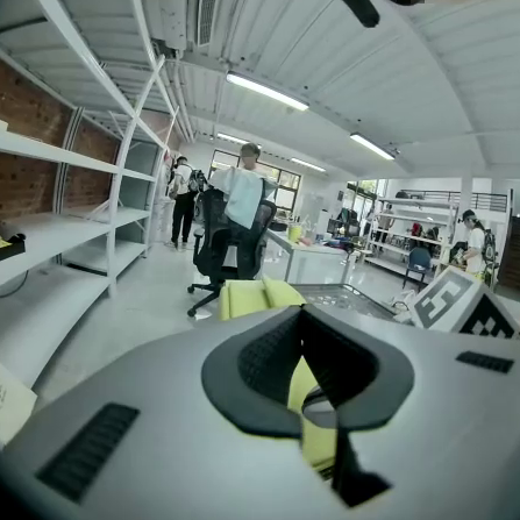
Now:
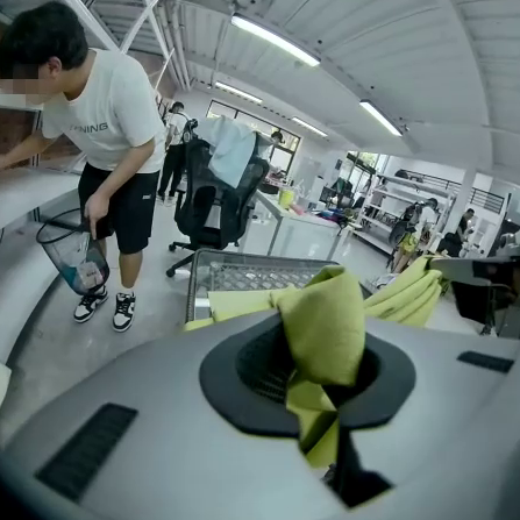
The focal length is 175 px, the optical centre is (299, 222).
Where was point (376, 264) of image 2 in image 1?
[392, 287]
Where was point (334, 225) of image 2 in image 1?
[342, 252]
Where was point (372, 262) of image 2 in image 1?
[388, 285]
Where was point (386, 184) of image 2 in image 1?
[391, 207]
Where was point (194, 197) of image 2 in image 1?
[212, 240]
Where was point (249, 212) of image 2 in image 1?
[262, 250]
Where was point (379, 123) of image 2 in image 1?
[371, 151]
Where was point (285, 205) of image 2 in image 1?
[295, 239]
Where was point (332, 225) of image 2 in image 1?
[340, 252]
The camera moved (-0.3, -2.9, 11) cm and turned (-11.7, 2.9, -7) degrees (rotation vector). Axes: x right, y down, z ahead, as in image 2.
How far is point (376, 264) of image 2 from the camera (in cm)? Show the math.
Match in image 1: (392, 287)
Lens distortion: too large to triangulate
Depth ≈ 309.1 cm
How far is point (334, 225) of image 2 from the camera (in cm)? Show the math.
Match in image 1: (342, 252)
Lens distortion: small
With the camera's turn undone = (342, 252) rotated by (11.7, -2.9, 7) degrees = (330, 220)
Shift in y = 220 - 225 = -5 px, too small to triangulate
Depth ≈ 115.4 cm
